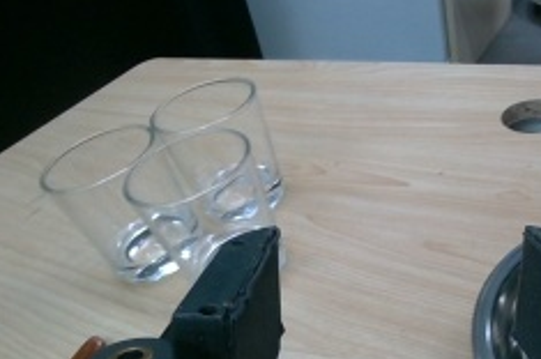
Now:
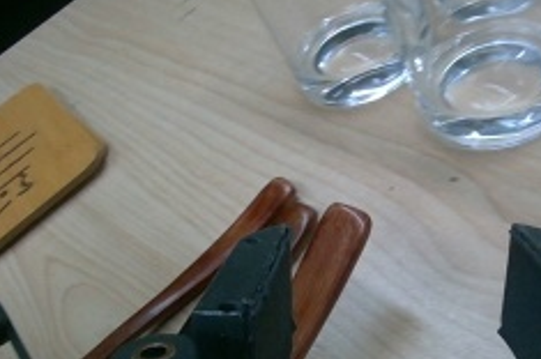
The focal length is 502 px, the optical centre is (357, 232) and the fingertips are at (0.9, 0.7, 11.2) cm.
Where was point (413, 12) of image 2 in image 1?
[182, 219]
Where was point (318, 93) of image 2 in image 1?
[131, 274]
